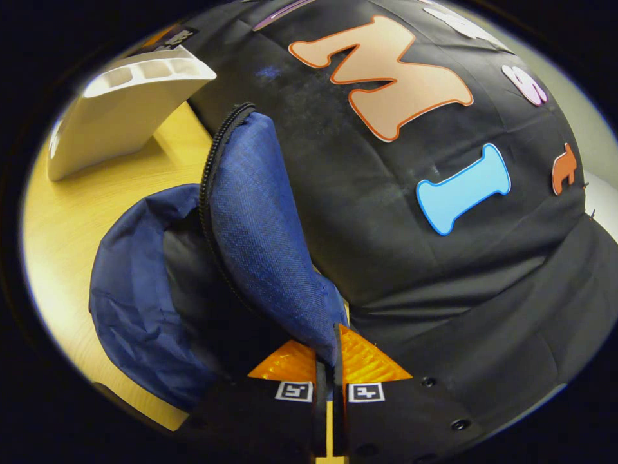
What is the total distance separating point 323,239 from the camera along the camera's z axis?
19.80 inches

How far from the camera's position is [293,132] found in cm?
40.9

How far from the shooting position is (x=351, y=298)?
0.571 metres

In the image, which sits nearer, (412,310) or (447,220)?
(447,220)

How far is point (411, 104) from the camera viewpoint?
1.039 ft

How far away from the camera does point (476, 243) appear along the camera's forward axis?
1.403 ft

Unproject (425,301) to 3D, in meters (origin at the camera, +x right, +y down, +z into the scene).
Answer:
(0.353, 0.244, 0.530)

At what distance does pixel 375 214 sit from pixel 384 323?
1.407 feet

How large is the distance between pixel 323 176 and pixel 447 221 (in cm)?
32.2

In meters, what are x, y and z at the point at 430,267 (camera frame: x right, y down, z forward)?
(0.327, 0.107, 0.479)

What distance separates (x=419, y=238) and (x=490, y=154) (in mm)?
323

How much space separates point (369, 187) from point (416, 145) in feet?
0.495

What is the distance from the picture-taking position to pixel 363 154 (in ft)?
1.313

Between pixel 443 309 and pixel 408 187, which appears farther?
pixel 443 309

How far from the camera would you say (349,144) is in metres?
0.396

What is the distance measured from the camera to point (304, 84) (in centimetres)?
34.9

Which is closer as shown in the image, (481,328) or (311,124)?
(311,124)

